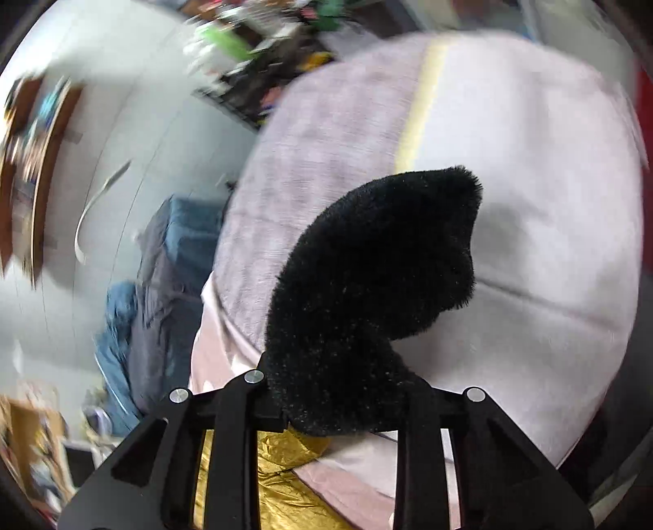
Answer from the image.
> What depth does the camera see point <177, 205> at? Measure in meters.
0.904 m
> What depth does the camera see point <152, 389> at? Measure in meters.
0.885 m
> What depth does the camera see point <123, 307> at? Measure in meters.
1.148 m
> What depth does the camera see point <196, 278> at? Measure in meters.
0.807 m
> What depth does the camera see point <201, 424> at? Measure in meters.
0.060 m
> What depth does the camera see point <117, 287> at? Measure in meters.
1.204 m
